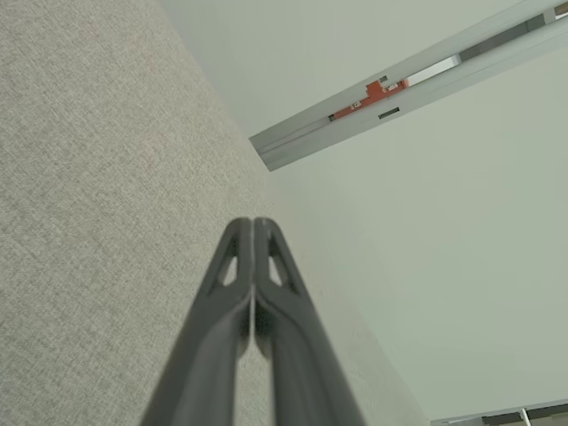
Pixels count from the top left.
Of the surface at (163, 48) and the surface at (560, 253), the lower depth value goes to the surface at (163, 48).
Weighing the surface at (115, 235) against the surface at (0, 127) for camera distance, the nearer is the surface at (0, 127).
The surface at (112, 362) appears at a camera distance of 18.4 centimetres.
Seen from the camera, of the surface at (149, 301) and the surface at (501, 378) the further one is the surface at (501, 378).
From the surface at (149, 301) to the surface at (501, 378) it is 110.9 centimetres.
